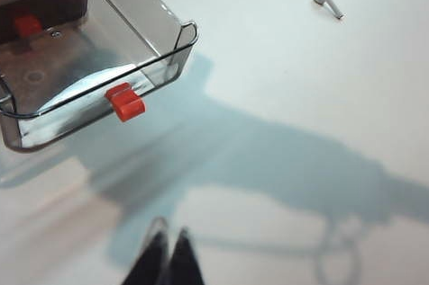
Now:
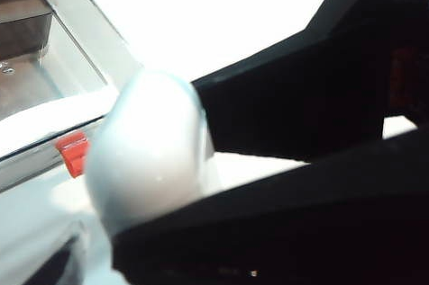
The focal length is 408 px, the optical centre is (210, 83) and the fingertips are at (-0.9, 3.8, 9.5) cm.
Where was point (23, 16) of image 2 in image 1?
out of view
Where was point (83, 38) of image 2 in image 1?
[119, 1]
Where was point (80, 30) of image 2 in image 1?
out of view
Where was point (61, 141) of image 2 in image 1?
[109, 90]
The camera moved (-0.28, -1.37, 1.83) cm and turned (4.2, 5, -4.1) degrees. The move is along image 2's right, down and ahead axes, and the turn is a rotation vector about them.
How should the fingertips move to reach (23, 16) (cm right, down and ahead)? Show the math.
Same point in image 1: out of view, so can't triangulate
Depth by eye ≈ 29.9 cm
Right of the camera = (x - centre x) × depth / focal length = (23 - 210) × 29.9 / 408 = -13.7 cm
Down from the camera = (y - centre y) × depth / focal length = (16 - 83) × 29.9 / 408 = -4.9 cm
Offset = (right, down, depth) - fingertips = (-13.7, -4.9, 29.9) - (-0.9, 3.8, 9.5) = (-12.8, -8.7, 20.4) cm
If I closed now, would that point be between the fingertips? no
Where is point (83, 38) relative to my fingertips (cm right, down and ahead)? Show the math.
Same point in image 1: (119, 1)
Lens distortion: small
Corrected for the turn = (119, 1) rotated by (-4.2, -5, 4.1) degrees = (87, 23)
Shift in y = 23 - 38 = -15 px
Pixels from centre = 23 - 83 = -60 px
Depth = (focal length × move down - pixels from centre × move ahead) / shift = (408 × (-1.37) - (-60) × 1.83) / (-15) = (-558.96 - (-109.8)) / (-15) = -449.16 / (-15) = 29.9 cm
Right of the camera = (x - centre x) × depth / focal length = (83 - 210) × 29.9 / 408 = -9.3 cm
Down from the camera = (y - centre y) × depth / focal length = (38 - 83) × 29.9 / 408 = -3.3 cm
Offset = (right, down, depth) - fingertips = (-9.3, -3.3, 29.9) - (-0.9, 3.8, 9.5) = (-8.4, -7.1, 20.4) cm
If I closed now, would that point be between the fingertips? no
